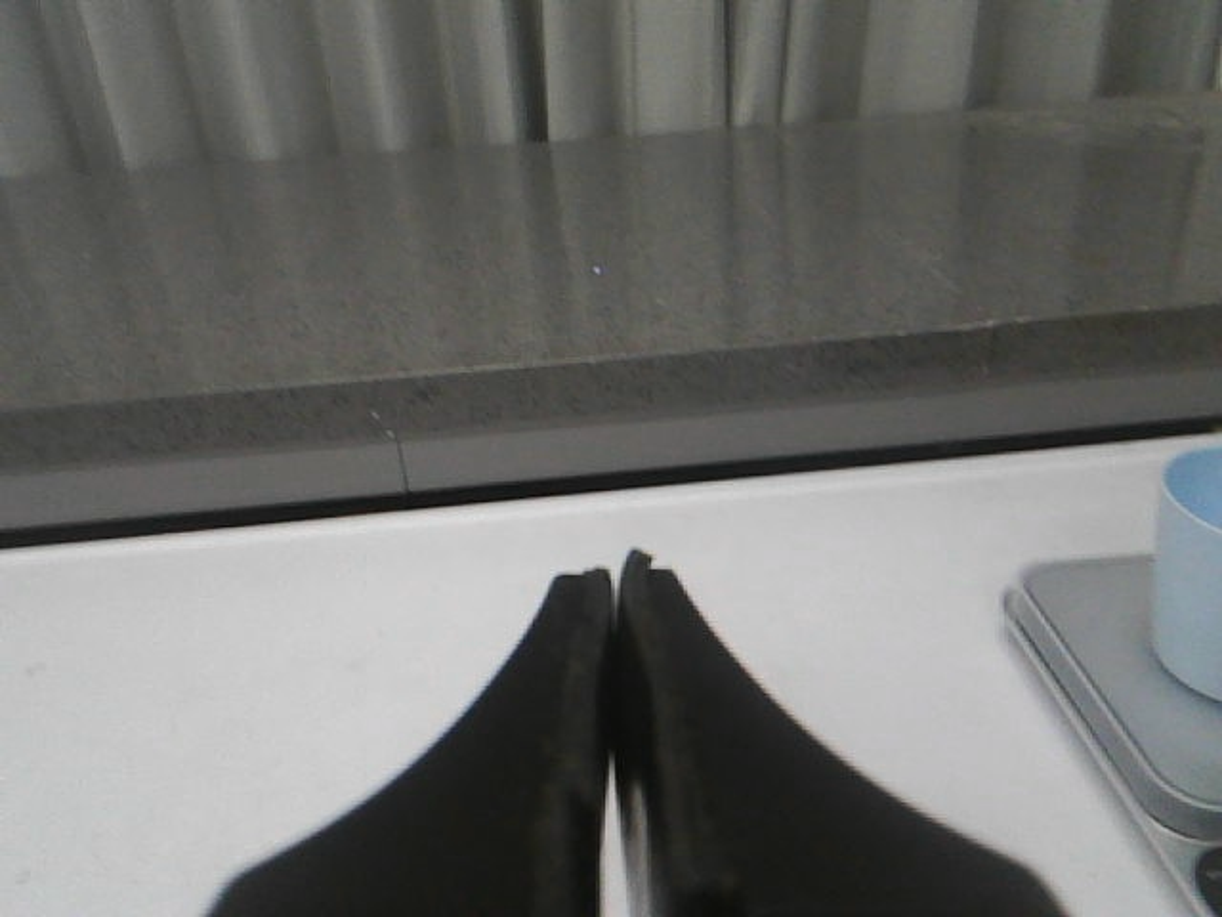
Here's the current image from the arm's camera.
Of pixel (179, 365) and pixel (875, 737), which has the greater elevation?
pixel (179, 365)
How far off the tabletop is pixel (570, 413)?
about 64mm
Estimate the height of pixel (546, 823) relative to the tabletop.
about 272mm
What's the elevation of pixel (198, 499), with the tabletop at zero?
about 20mm
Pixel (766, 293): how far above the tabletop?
about 98mm
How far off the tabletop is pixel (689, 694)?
about 264mm
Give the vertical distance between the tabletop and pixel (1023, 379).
about 57mm
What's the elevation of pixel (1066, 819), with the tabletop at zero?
about 0mm
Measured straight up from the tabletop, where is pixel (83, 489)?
about 38mm
